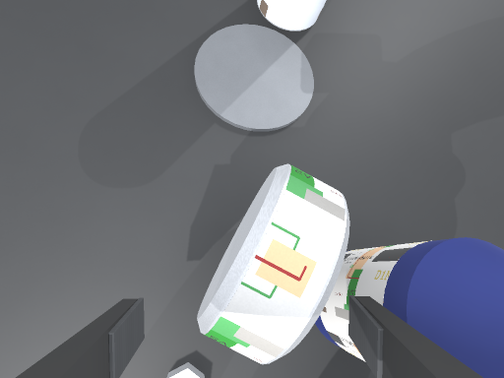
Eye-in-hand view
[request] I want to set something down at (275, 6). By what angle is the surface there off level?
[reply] approx. 90°
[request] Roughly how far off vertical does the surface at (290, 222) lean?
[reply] approx. 80°
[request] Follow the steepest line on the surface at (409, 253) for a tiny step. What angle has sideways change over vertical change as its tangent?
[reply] approx. 0°
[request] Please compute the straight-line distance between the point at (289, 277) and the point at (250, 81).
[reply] approx. 16 cm
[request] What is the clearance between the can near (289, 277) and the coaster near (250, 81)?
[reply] approx. 5 cm
